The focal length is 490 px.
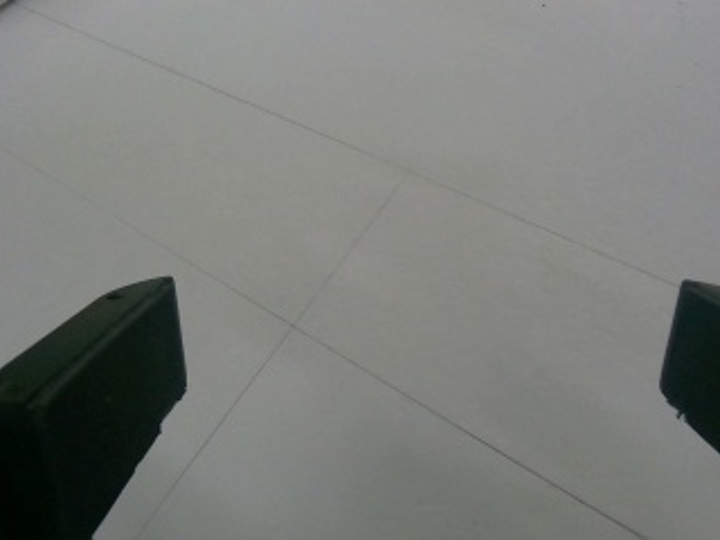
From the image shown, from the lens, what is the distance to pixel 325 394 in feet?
0.624

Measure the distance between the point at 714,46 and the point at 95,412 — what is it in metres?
0.320

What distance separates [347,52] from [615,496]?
0.831 ft

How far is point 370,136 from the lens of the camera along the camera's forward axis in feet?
0.820

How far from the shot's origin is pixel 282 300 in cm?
21.2

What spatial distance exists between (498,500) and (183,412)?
122 millimetres

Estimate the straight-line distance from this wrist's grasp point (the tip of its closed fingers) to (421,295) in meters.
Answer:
0.094

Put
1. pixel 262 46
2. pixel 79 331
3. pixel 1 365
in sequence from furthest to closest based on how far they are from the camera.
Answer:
1. pixel 262 46
2. pixel 1 365
3. pixel 79 331

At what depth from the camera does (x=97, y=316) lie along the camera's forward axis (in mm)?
76

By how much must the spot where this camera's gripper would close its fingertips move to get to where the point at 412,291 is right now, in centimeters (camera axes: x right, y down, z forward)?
(1.0, 0.3, 9.4)

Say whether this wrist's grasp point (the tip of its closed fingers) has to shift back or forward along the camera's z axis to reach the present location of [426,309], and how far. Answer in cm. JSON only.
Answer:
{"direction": "forward", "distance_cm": 8.9}

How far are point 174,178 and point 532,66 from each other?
19.8cm

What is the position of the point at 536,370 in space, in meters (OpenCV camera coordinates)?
(0.067, 0.038, 0.184)

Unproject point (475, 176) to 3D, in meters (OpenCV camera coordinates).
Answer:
(0.055, -0.044, 0.230)

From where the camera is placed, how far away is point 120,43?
0.313m

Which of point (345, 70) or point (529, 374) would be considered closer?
point (529, 374)

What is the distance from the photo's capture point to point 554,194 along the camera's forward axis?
0.219m

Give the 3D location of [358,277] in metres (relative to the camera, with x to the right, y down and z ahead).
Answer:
(0.000, 0.003, 0.213)

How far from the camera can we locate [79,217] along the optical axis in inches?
9.80

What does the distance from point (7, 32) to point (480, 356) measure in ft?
1.224

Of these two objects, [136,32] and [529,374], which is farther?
[136,32]

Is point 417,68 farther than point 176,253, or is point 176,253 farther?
point 417,68

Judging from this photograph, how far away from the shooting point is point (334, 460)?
7.03 inches

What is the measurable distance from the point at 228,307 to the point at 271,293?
0.019 metres

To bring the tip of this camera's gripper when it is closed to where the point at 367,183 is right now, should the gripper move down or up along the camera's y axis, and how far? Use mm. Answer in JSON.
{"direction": "up", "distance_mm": 48}

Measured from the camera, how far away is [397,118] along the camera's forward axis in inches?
9.99

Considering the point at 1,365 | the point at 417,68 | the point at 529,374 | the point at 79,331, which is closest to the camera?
the point at 79,331
